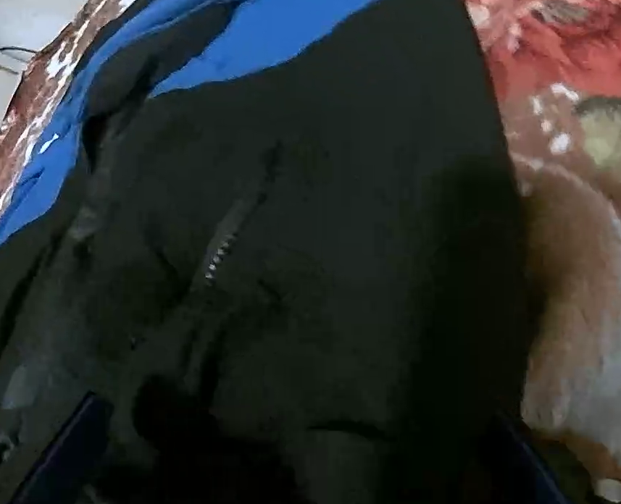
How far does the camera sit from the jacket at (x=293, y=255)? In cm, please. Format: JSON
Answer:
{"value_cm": 14.7}
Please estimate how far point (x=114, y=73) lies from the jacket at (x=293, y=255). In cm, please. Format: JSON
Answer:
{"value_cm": 31.3}
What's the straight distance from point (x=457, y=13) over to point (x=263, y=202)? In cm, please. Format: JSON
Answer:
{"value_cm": 11.8}
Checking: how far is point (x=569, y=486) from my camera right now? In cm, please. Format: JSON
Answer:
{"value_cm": 6.2}
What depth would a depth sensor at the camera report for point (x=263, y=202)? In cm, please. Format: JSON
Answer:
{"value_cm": 17.2}
